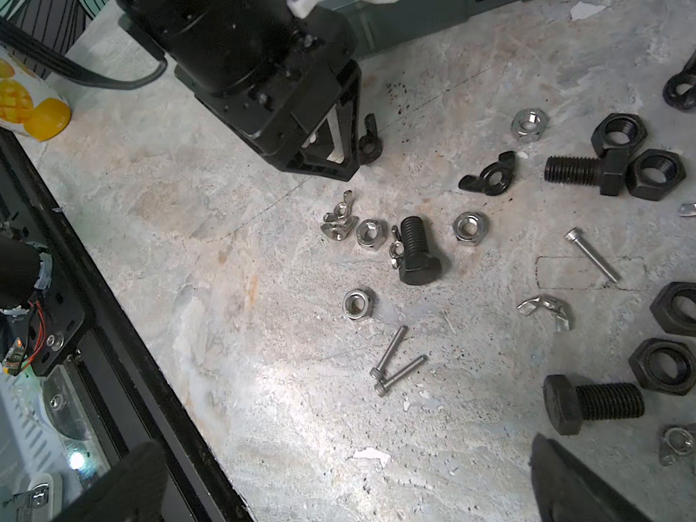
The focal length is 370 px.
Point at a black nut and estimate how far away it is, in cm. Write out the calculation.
Location: (678, 325)
Edges: (685, 335), (689, 282)
Size in the image = √((689 - 685)² + (335 - 282)²) = 53 px
True size ≈ 2.5 cm
Depth = focal length × true size / size in the image = 370 × 2.5 / 53 = 17.5 cm
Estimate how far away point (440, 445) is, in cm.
21.6
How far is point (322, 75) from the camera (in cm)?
17.4
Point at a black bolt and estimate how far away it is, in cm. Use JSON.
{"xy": [605, 400], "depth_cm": 18.4}
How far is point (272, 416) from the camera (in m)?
0.258
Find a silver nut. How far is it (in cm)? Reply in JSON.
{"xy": [532, 121], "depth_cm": 25.0}
